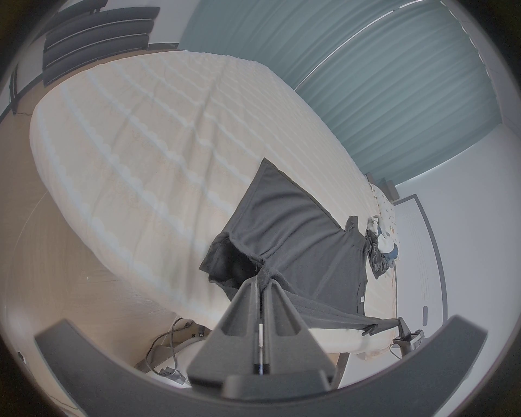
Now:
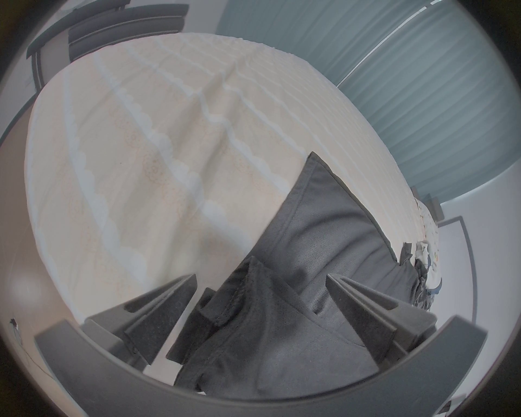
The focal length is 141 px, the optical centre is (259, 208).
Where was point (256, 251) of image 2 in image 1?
[236, 213]
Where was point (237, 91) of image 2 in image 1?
[214, 118]
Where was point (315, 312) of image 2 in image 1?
[272, 246]
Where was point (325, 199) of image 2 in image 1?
[273, 186]
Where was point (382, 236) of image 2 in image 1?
[322, 209]
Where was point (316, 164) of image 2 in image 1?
[267, 165]
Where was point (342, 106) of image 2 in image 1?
[295, 111]
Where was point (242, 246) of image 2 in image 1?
[229, 211]
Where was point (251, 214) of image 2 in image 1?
[231, 196]
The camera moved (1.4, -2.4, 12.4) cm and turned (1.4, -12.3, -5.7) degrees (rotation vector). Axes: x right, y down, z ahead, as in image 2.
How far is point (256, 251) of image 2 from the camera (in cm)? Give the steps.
Same point in image 1: (236, 213)
Lens distortion: small
Corrected for the turn = (236, 213) rotated by (-1.4, 12.3, 5.7) degrees = (266, 216)
Shift in y = 216 - 251 = -35 px
Pixels from centre = 216 - 208 = 8 px
Depth = (focal length · move down - pixels from centre · move ahead) / shift = (141 · (-2.4) - 8 · 12.4) / (-35) = (-338.4 - 99.2) / (-35) = -437.6 / (-35) = 12.5 cm
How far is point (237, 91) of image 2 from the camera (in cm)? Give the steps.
Same point in image 1: (214, 118)
Lens distortion: too large to triangulate
Depth ≈ 18.6 cm
